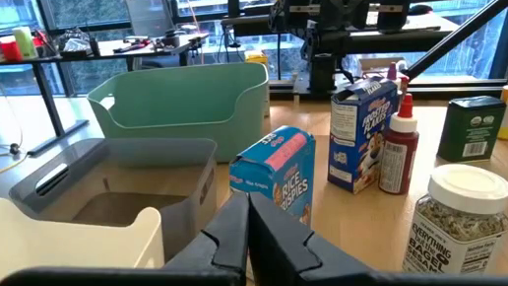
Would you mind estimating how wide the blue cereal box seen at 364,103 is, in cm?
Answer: 7 centimetres
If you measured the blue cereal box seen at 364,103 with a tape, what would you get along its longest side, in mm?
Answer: 135 millimetres
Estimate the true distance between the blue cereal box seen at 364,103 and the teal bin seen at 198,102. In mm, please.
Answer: 331 millimetres
